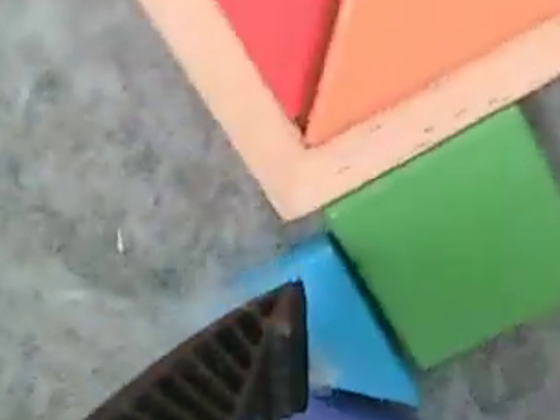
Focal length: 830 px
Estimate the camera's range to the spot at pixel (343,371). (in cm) 14.5 cm.
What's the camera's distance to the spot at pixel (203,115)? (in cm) 13.7 cm.
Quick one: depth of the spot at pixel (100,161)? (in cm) 14.0 cm.
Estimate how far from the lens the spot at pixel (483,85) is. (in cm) 12.6 cm.
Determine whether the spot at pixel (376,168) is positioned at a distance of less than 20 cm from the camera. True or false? True.
